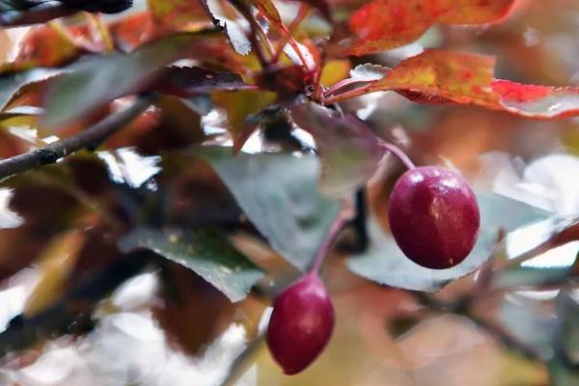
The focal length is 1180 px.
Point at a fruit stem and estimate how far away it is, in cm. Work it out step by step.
Pixel: (328, 240)
Opposite edges: (311, 275), (345, 210)
Span in the image = √((345 - 311)² + (275 - 210)²) = 73 px
True span ≈ 1.6 cm
Distance from the camera = focal length · true span / span in the image = 1180 · 1.6 / 73 = 25.9 cm
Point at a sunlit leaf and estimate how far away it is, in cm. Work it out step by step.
Pixel: (427, 279)
Opposite edges: (361, 275), (544, 211)
Span in the image = √((544 - 361)² + (275 - 211)²) = 194 px
True span ≈ 4.2 cm
Distance from the camera = focal length · true span / span in the image = 1180 · 4.2 / 194 = 25.5 cm
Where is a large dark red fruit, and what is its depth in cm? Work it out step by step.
Pixel: (300, 324)
Opposite edges: (287, 373), (314, 275)
Span in the image = √((314 - 287)² + (373 - 275)²) = 102 px
True span ≈ 2.0 cm
Distance from the camera = focal length · true span / span in the image = 1180 · 2.0 / 102 = 23.1 cm
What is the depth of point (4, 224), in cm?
27.0
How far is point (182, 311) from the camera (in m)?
0.278
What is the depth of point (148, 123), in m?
0.266
